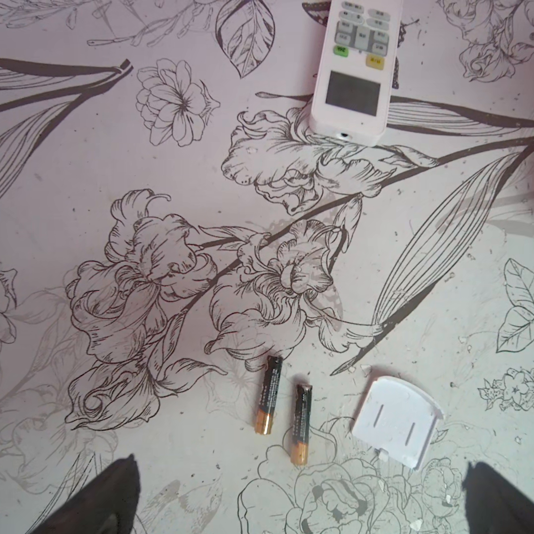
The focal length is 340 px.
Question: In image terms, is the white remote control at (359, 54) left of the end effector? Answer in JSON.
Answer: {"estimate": false}

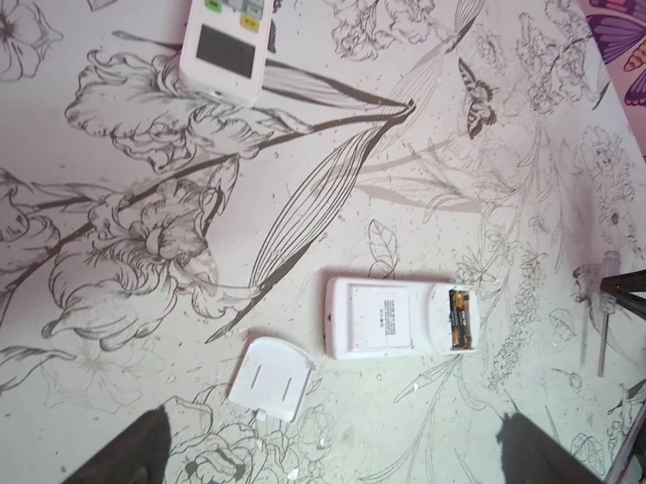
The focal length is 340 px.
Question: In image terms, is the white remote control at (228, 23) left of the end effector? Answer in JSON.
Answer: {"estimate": true}

